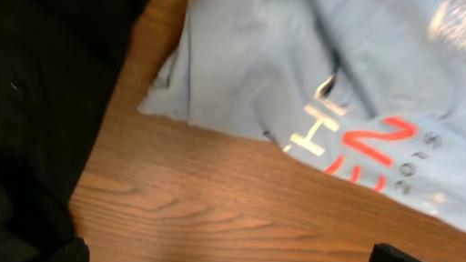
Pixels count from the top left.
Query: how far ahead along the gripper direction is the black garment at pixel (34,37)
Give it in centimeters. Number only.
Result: 13.4
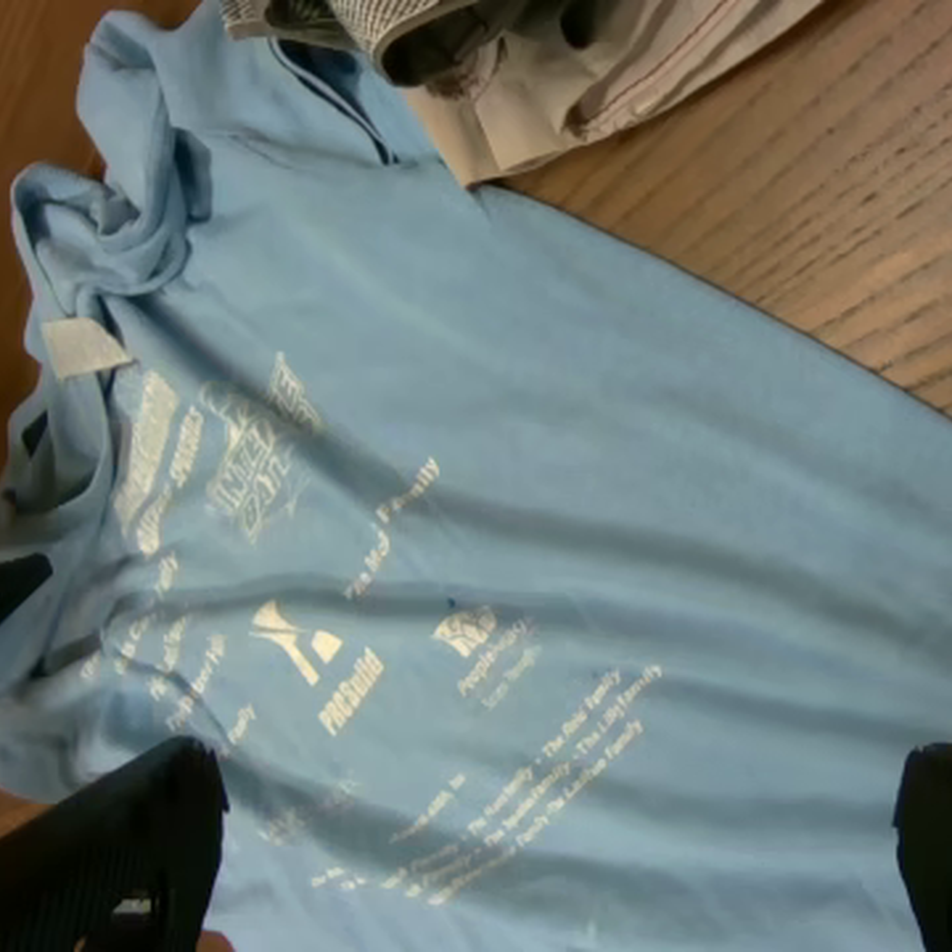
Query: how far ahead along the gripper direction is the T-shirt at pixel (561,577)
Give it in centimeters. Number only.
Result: 18.9
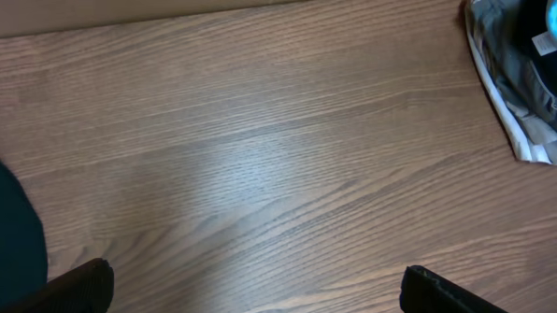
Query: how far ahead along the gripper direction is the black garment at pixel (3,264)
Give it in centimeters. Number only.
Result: 16.6
